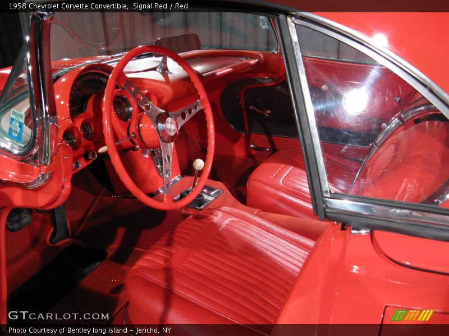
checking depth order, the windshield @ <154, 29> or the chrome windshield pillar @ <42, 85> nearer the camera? The chrome windshield pillar.
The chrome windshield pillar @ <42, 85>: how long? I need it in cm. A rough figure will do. ~40 cm.
